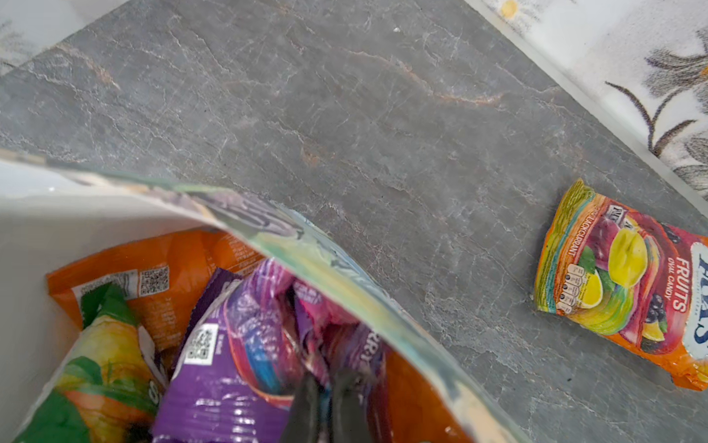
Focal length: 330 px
- Please give distance of the surface at 174,390 from the surface at 528,236. In centimetres, please.
- About 32.5 cm.
- From where this photo was taken, how far away is the surface at 174,390 (centimetres)?
- About 10.0 cm.
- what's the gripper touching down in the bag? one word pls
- packet
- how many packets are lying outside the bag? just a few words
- just one
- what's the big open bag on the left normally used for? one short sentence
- it's used for holding and carrying things.
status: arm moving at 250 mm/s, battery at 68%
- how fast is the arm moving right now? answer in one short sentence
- the arm is moving at 250 mm/s.
